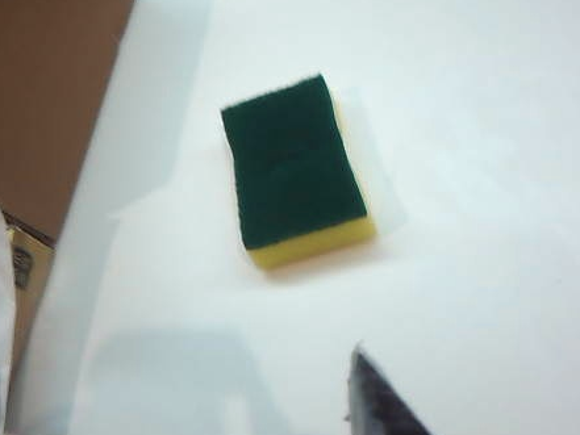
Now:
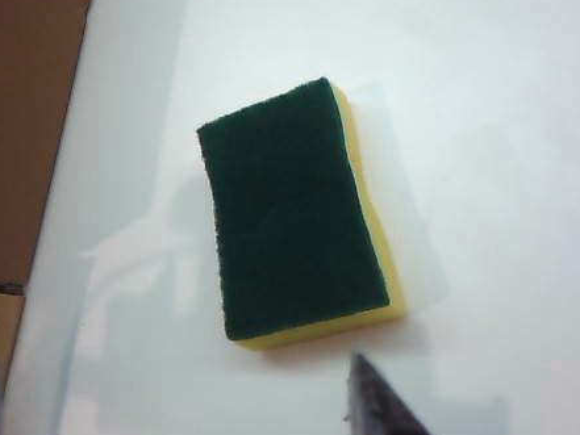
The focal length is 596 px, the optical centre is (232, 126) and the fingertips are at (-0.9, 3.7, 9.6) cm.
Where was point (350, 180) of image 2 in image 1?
[339, 140]
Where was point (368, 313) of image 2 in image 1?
[351, 225]
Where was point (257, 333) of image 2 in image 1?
[267, 243]
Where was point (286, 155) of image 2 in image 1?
[290, 126]
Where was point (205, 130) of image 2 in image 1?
[228, 111]
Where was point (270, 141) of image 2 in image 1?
[278, 116]
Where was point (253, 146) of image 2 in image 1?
[265, 120]
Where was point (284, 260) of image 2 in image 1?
[289, 193]
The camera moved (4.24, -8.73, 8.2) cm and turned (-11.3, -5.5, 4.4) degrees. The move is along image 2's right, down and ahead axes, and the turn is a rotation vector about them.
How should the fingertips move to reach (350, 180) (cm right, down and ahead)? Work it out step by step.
In image 1: (339, 140)
Lens distortion: small
Corrected for the turn = (339, 140) rotated by (11.3, 5.5, -4.4) degrees = (398, 9)
Parallax in y = 9 - 180 = -171 px
Pixels from centre = 9 - 126 = -117 px
Depth = (focal length * move down - pixels from centre * move ahead) / parallax = (596 * (-8.73) - (-117) * 8.2) / (-171) = (-5203.08 - (-959.4)) / (-171) = -4243.68 / (-171) = 24.8 cm
Right of the camera = (x - centre x) * depth / focal length = (350 - 232) * 24.8 / 596 = 4.9 cm
Down from the camera = (y - centre y) * depth / focal length = (180 - 126) * 24.8 / 596 = 2.2 cm
Offset = (right, down, depth) - fingertips = (4.9, 2.2, 24.8) - (-0.9, 3.7, 9.6) = (5.8, -1.5, 15.2) cm
Would closing now pinch that exact spot? no
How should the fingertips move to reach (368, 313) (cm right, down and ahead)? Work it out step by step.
In image 1: (351, 225)
Lens distortion: small
Corrected for the turn = (351, 225) rotated by (11.3, 5.5, -4.4) degrees = (413, 96)
Parallax in y = 96 - 313 = -217 px
Pixels from centre = 96 - 126 = -30 px
Depth = (focal length * move down - pixels from centre * move ahead) / parallax = (596 * (-8.73) - (-30) * 8.2) / (-217) = (-5203.08 - (-246)) / (-217) = -4957.08 / (-217) = 22.8 cm
Right of the camera = (x - centre x) * depth / focal length = (368 - 232) * 22.8 / 596 = 5.2 cm
Down from the camera = (y - centre y) * depth / focal length = (313 - 126) * 22.8 / 596 = 7.2 cm
Offset = (right, down, depth) - fingertips = (5.2, 7.2, 22.8) - (-0.9, 3.7, 9.6) = (6.1, 3.5, 13.2) cm
Would closing now pinch that exact spot? no
